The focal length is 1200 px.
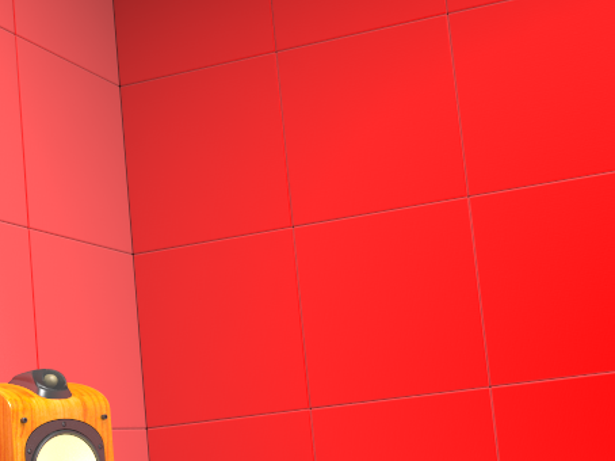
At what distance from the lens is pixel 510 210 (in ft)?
10.1

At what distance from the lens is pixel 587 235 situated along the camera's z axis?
3.00m

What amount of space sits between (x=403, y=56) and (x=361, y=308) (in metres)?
0.69

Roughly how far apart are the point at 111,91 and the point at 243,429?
1.05 m

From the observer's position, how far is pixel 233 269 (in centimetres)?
336

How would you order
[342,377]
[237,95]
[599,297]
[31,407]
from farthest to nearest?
[237,95] → [342,377] → [599,297] → [31,407]

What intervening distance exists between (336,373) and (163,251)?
2.09ft

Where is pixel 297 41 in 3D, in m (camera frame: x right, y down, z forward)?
(-0.03, -0.52, 3.39)

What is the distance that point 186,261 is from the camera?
11.2 feet

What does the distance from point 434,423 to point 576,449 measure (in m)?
0.37

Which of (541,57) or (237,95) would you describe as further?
(237,95)

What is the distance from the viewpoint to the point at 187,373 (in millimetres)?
3368

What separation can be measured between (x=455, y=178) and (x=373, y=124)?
0.92 feet

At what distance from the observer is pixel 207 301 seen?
11.1 ft

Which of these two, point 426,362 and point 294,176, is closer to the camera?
point 426,362

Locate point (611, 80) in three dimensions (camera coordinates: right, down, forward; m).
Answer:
(0.77, -0.38, 3.03)

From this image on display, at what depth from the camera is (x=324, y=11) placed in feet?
11.1

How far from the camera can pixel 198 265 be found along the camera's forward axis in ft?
11.2

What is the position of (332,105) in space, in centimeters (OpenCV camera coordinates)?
(7, -34, 332)

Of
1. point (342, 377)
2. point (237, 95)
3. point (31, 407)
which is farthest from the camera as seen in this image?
point (237, 95)

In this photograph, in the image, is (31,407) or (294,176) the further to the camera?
(294,176)

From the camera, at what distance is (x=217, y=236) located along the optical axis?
3395 millimetres

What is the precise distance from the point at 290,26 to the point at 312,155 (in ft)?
1.23
